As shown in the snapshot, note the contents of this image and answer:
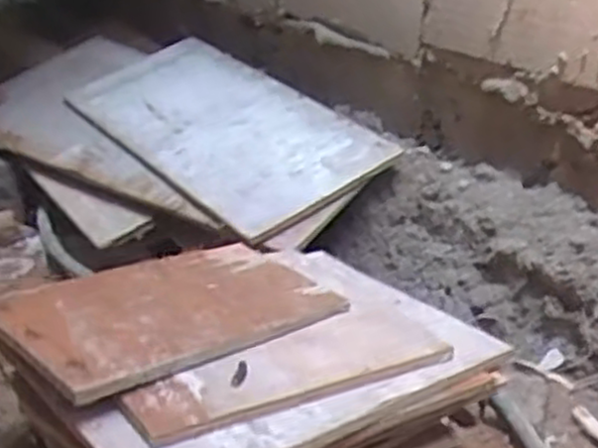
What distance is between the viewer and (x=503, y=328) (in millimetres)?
1155

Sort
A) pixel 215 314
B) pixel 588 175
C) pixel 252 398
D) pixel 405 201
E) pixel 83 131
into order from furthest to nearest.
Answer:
1. pixel 83 131
2. pixel 405 201
3. pixel 588 175
4. pixel 215 314
5. pixel 252 398

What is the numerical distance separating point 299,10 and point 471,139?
0.442 metres

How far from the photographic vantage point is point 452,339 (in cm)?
79.5

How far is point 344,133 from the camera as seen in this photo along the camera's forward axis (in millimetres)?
1329

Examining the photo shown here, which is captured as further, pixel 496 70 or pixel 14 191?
pixel 14 191

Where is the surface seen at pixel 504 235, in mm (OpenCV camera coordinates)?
(309, 17, 1169)

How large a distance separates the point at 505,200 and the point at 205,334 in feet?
2.072

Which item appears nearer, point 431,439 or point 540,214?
point 431,439

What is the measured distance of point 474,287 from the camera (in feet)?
3.899

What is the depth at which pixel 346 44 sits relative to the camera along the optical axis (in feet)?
4.512

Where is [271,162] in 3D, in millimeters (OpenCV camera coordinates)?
(-46, -102, 1282)

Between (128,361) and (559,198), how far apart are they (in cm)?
73.1

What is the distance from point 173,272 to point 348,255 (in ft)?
1.746

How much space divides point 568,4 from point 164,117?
2.526 ft

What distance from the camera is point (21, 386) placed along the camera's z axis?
713 mm

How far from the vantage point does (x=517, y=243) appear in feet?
3.785

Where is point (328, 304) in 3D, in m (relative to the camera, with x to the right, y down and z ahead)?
(0.031, 0.085, 0.816)

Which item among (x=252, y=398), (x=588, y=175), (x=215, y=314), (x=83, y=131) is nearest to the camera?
(x=252, y=398)

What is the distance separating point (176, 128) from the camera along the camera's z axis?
1.447 metres

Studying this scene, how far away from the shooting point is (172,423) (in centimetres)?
61.3

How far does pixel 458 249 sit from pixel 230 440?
0.682m

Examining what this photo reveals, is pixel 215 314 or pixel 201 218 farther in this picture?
pixel 201 218
